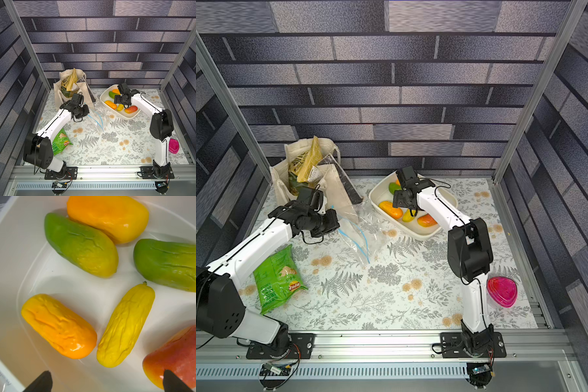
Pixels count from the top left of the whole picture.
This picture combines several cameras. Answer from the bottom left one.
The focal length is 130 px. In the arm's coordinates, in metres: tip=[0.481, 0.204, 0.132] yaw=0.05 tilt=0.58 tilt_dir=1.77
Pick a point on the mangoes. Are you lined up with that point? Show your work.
Mangoes: at (124, 325)
Spot straight below the gripper: (111, 352)
Error right in the picture ~ 0.018 m
Error up in the picture ~ 0.033 m
Picture right, in the arm's axes = (cos(yaw), sin(yaw)) = (cos(0.05), sin(0.05)) = (0.999, 0.050)
Picture up, in the arm's axes = (-sin(yaw), cos(yaw)) = (-0.050, 0.999)
Move = error right * picture right + error up * picture up = 0.018 * (0.999, 0.050) + 0.033 * (-0.050, 0.999) = (0.016, 0.034) m
New position = tip + move = (0.481, 0.204) + (0.016, 0.034) = (0.497, 0.238) m
Distance to move = sqrt(0.016**2 + 0.034**2) = 0.038 m
Lined up (within 0.02 m)? 0.038 >= 0.02, so no
